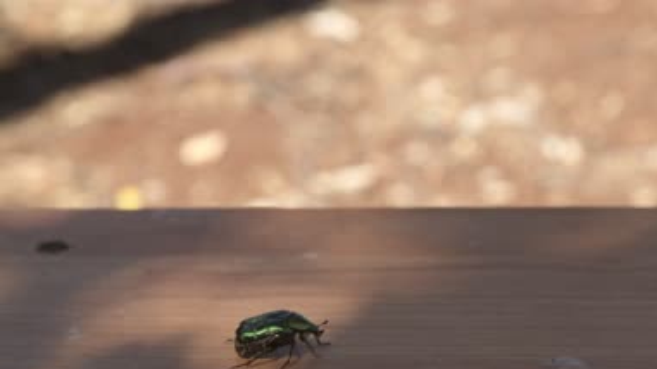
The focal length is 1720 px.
Input: Distance of the green beetle at (x=275, y=335) relative to the surface at (x=588, y=319), in cm?
Output: roughly 6.2 centimetres
Input: Tell me the distance between the camera and the green beetle. [cm]
Output: Somewhere near 33.0 centimetres.
Input: Work out how far the surface at (x=633, y=249) is from the surface at (x=43, y=342). [cm]
Output: Around 12.2 centimetres, point to point.
Input: What depth would a depth sensor at the camera report for the surface at (x=43, y=342), in cm?
Output: Maybe 33.4 centimetres.
Input: depth of the surface at (x=542, y=326)
[cm]
Output: Roughly 33.6 centimetres.
